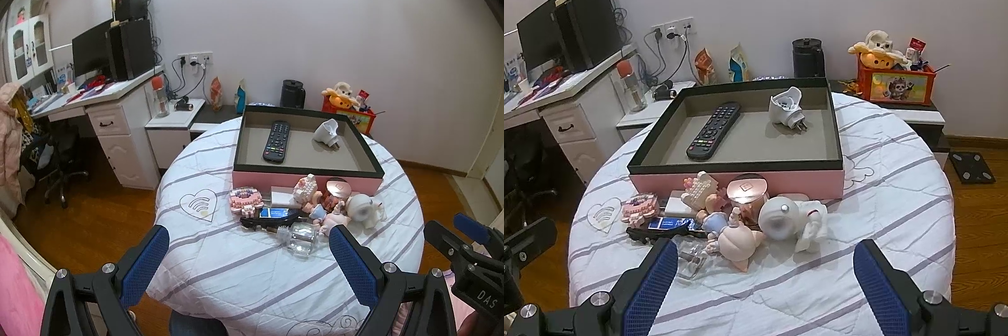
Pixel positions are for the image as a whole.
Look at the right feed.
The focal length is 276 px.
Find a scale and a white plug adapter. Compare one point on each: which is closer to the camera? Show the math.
Scale: at (972, 168), depth ≈ 123.0 cm
White plug adapter: at (786, 110), depth ≈ 42.1 cm
Comparison: 42.1 < 123.0
Closer: white plug adapter
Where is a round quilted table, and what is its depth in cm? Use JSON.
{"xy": [783, 294], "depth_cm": 24.5}
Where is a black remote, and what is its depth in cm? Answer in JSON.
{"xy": [714, 132], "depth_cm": 44.1}
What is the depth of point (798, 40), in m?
1.141
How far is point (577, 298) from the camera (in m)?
0.260
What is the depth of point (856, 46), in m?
0.959
